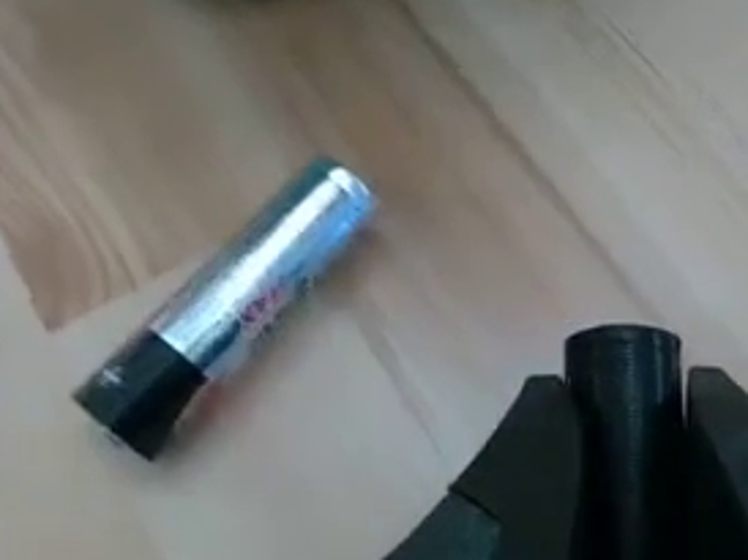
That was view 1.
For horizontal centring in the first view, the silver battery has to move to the right.
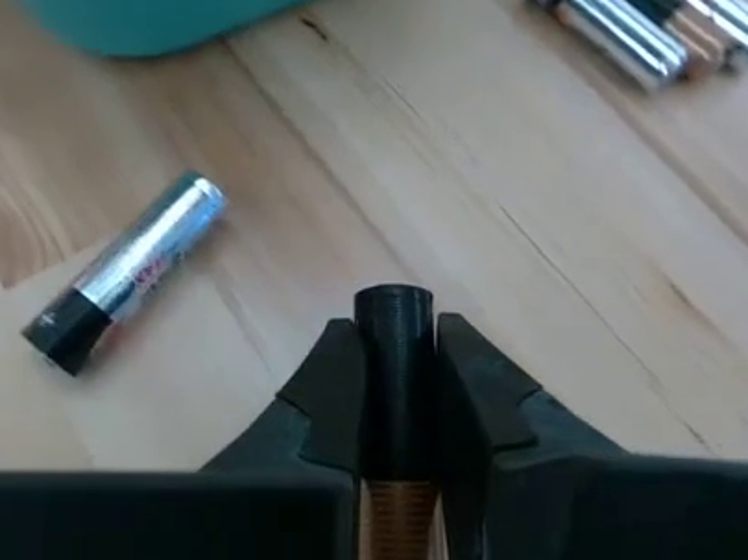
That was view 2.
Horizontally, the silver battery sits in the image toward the left.
